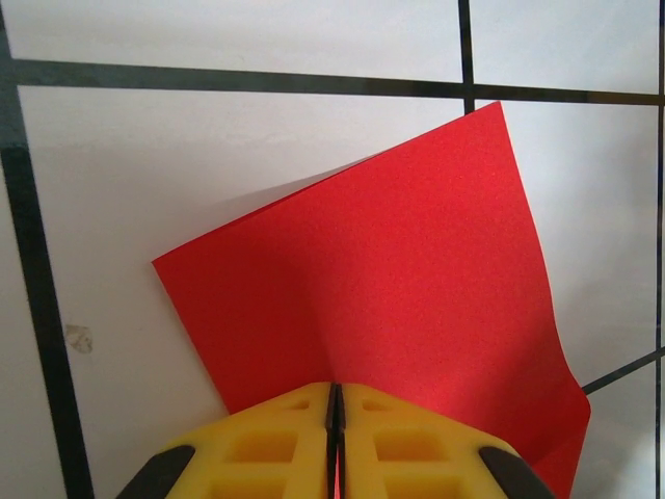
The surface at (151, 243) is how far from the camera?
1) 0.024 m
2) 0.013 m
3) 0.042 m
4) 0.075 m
4
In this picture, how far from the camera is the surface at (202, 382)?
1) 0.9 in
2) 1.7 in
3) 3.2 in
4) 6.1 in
3
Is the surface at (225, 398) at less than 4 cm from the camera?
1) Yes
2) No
2
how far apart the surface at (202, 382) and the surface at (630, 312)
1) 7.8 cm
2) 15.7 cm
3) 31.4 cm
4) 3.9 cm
2
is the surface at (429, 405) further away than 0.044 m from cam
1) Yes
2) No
1
